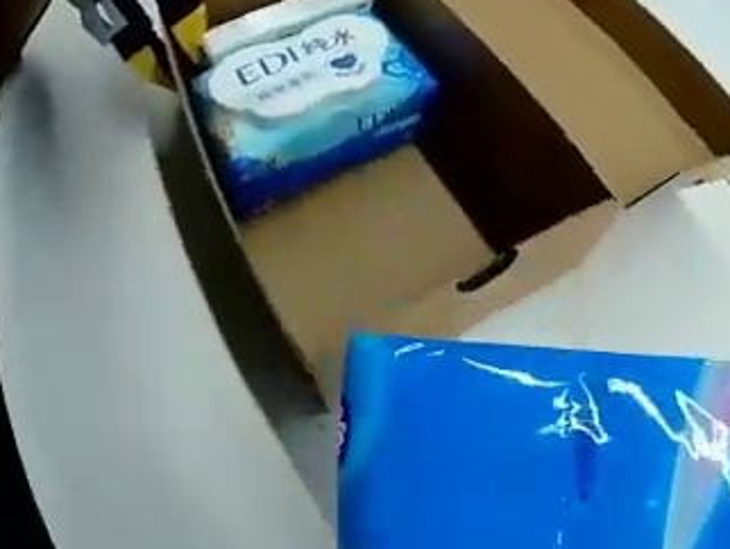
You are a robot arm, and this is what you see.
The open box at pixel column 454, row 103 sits 279 mm from the camera.
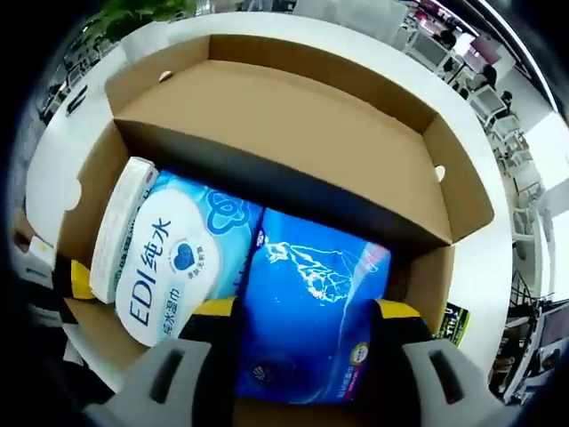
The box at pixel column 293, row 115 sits 121 mm from the camera.
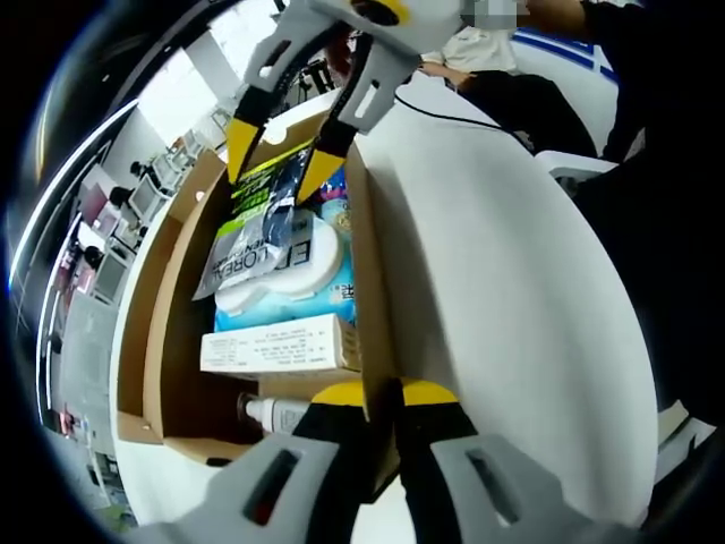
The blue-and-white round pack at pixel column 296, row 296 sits 139 mm from the camera.
